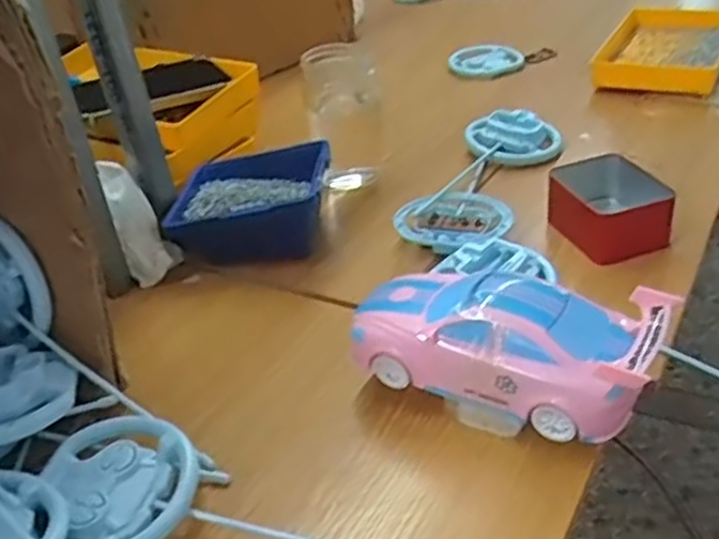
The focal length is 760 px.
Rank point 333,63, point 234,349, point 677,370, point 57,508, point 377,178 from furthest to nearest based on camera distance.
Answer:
point 677,370, point 377,178, point 333,63, point 234,349, point 57,508

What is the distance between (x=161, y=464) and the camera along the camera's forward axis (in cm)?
47.7

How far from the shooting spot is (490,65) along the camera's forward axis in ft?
3.242

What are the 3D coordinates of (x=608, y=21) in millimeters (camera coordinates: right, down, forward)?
(336, -335, 1008)

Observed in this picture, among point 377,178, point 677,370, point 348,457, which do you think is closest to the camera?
point 348,457

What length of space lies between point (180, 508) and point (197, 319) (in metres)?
0.223

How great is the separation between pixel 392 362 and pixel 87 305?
0.210 metres

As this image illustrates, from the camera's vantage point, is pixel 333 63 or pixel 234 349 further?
pixel 333 63

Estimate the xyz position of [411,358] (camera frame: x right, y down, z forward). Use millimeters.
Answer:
(33, 57, 485)

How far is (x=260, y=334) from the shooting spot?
2.033 feet

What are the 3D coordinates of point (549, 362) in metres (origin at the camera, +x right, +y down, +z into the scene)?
(0.110, 0.054, 0.434)

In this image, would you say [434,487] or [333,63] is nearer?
[434,487]

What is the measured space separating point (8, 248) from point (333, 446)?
10.00 inches

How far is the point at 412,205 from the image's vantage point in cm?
70.9

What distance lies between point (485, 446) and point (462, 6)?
36.97 inches

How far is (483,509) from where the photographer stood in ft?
1.488

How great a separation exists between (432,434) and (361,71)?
392 mm

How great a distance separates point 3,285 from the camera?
0.521 metres

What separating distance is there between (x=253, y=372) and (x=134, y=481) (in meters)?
0.148

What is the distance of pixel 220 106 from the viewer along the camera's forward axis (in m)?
0.789

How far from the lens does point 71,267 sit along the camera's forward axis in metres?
0.517

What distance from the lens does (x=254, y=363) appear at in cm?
60.2

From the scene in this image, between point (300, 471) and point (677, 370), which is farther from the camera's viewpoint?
point (677, 370)
